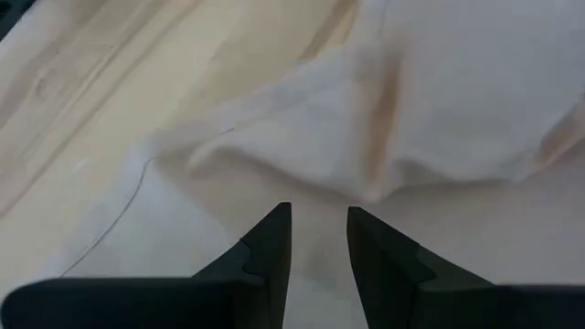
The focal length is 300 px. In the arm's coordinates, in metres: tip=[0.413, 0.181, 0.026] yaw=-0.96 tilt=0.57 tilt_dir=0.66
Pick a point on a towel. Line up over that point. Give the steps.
Towel: pixel (320, 196)
Going straight down, the gripper lands at: (317, 217)
Offset right in the image ~ 0.000 m
Offset up in the image ~ 0.009 m
Image right, in the arm's axes = (cos(yaw), sin(yaw)) = (cos(-0.96), sin(-0.96)) = (0.574, -0.819)
Image up, in the arm's axes = (-sin(yaw), cos(yaw)) = (0.819, 0.574)
Move = offset right * image right + offset up * image up = 0.000 * (0.574, -0.819) + 0.009 * (0.819, 0.574) = (0.007, 0.005) m
Goal = tip + move = (0.413, 0.181) + (0.007, 0.005) = (0.420, 0.186) m
Distance to move = sqrt(0.007**2 + 0.005**2) = 0.009 m
Lined up already (within 0.02 m)? 0.009 < 0.02, so yes
